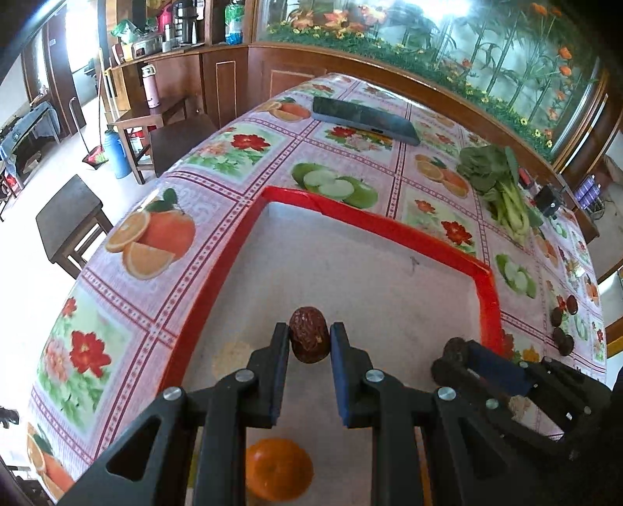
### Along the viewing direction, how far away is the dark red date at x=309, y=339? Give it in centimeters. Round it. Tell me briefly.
The depth is 11 cm.

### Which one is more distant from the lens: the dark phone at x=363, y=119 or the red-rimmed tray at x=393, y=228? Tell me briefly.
My answer is the dark phone.

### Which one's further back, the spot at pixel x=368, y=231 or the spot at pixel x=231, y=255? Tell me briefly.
That would be the spot at pixel x=368, y=231.

